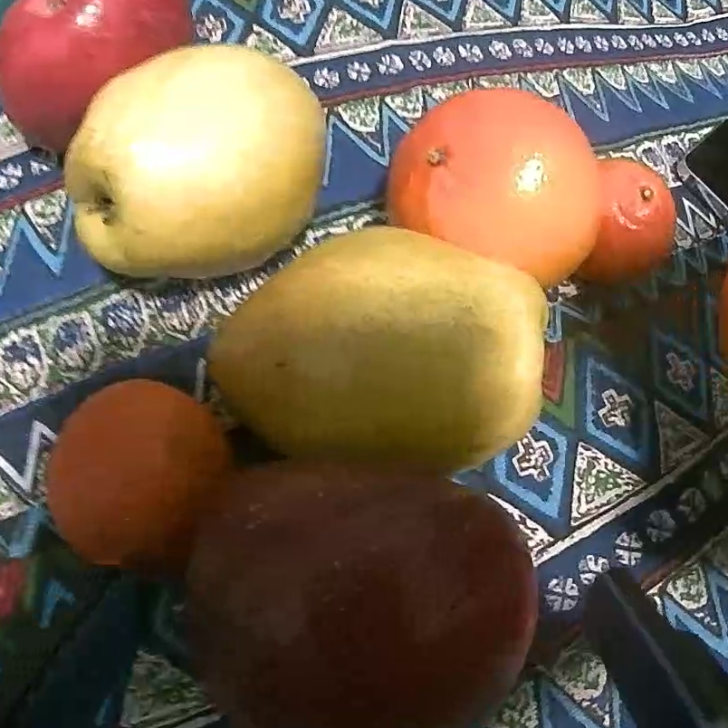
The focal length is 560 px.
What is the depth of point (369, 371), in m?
0.112
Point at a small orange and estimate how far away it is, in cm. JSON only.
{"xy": [136, 472], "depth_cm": 10.8}
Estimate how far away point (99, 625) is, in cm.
8.8
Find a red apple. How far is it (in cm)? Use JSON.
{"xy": [86, 37], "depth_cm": 12.3}
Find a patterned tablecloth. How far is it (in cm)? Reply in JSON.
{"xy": [548, 28], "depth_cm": 22.2}
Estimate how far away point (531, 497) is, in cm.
16.2
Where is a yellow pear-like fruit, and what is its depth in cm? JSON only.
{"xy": [385, 354], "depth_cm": 11.1}
